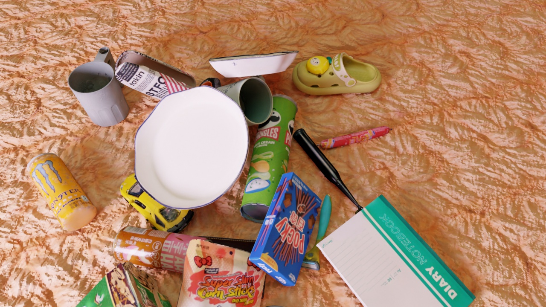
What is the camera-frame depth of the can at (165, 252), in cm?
60.7
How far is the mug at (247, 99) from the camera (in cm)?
72.3
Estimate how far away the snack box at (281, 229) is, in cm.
61.3
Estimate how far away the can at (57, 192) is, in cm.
67.5
